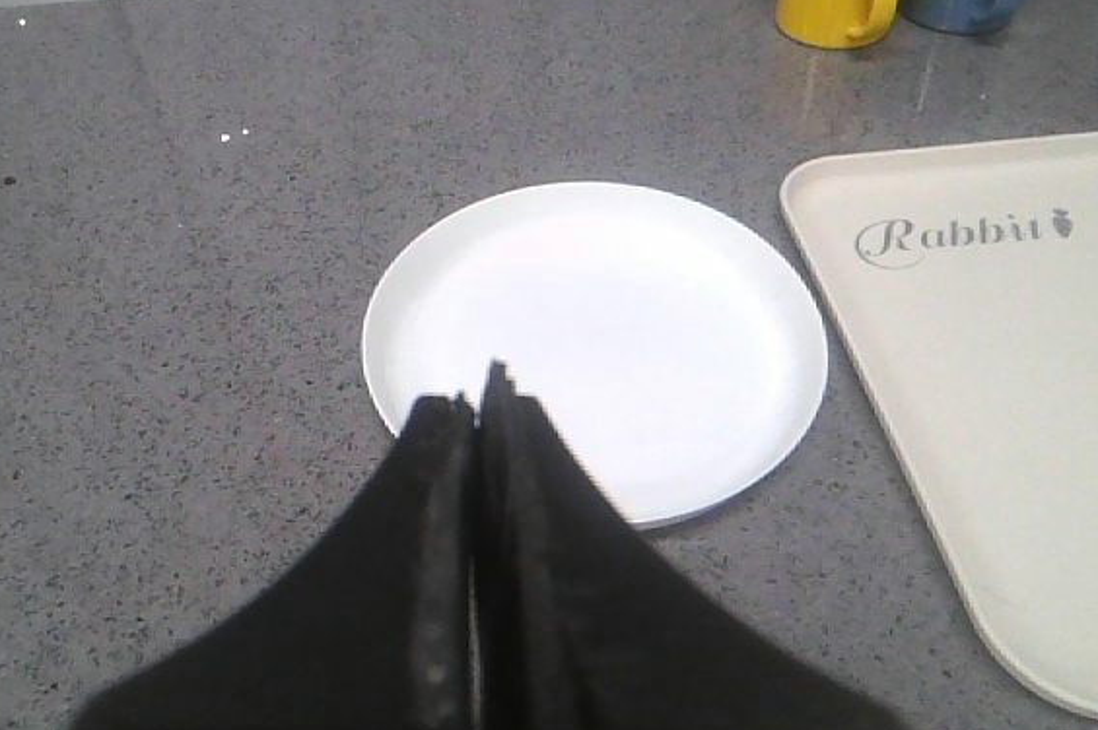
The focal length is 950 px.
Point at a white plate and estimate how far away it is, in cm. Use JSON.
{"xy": [659, 329], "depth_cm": 40.9}
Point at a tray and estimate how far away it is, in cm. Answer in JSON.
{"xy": [953, 255], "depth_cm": 42.4}
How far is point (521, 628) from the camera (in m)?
0.07
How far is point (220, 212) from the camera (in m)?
0.49
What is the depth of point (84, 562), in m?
0.34
